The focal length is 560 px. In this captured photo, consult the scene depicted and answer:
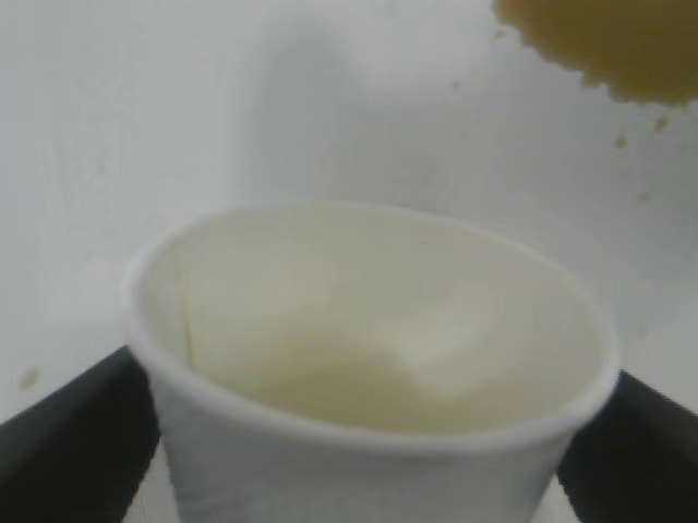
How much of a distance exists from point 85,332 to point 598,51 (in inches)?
5.96

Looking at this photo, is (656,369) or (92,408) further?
(656,369)

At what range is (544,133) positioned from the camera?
13.2cm

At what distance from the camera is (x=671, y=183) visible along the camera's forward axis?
133 millimetres

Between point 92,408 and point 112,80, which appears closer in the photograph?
point 92,408

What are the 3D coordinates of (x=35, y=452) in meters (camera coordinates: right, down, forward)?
(-0.043, 0.028, 0.077)

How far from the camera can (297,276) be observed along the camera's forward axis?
0.142 m

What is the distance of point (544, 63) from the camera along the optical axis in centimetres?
12.8

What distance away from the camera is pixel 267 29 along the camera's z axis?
5.23 inches

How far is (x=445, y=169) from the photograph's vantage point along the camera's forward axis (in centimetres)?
13.7

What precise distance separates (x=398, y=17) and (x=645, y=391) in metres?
0.092

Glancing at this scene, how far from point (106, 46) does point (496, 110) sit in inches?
3.75

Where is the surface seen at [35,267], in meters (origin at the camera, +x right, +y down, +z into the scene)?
(-0.089, 0.006, 0.157)

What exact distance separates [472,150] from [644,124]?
0.126 ft

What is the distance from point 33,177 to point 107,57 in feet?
0.127

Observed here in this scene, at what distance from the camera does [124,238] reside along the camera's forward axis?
0.497 ft

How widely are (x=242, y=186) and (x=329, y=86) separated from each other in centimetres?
3.4

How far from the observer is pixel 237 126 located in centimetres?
14.0

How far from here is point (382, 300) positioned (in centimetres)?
14.3

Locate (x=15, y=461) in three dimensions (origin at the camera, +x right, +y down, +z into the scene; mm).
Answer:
(-45, 28, 74)

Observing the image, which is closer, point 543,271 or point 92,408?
point 92,408
